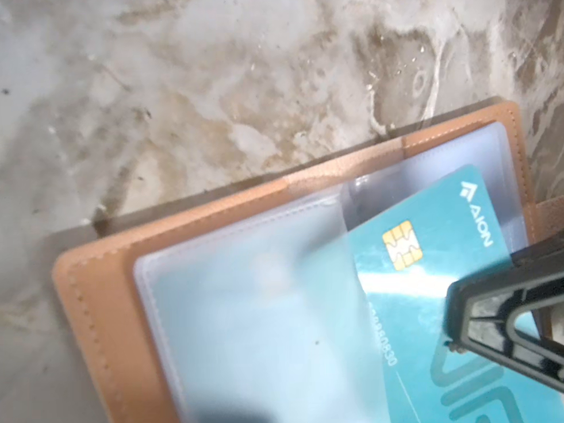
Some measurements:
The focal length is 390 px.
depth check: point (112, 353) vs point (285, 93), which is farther point (285, 93)
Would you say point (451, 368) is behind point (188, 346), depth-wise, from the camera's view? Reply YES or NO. YES
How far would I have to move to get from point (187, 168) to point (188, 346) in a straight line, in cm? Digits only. 4.0
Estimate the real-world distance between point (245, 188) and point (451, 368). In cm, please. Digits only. 7.7
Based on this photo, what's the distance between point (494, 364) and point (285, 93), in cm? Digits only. 9.6
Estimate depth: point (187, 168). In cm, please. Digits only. 9.7
